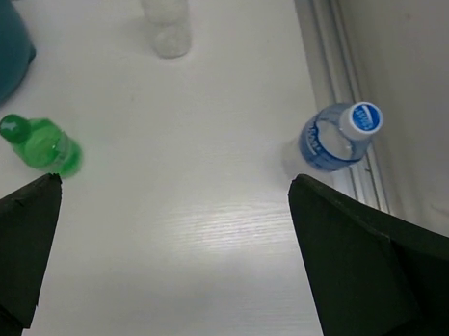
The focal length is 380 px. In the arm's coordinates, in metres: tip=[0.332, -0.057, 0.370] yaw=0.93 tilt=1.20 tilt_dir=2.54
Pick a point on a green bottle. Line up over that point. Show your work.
Green bottle: at (41, 144)
Where the gripper would land: (211, 236)
Offset right in the image ≈ -0.196 m
Offset up in the image ≈ 0.104 m
Image right, in the arm's axes = (cos(yaw), sin(yaw)) = (cos(0.93), sin(0.93)) = (0.598, 0.802)
Image up, in the arm's axes = (-sin(yaw), cos(yaw)) = (-0.802, 0.598)
Move = offset right × image right + offset up × image up = -0.196 × (0.598, 0.802) + 0.104 × (-0.802, 0.598) = (-0.201, -0.095) m
Goal = tip + move = (0.332, -0.057) + (-0.201, -0.095) = (0.131, -0.152) m
Distance to move = √((-0.201)² + (-0.095)²) = 0.222 m
Already lined up (within 0.02 m)? 0.222 ≥ 0.02, so no
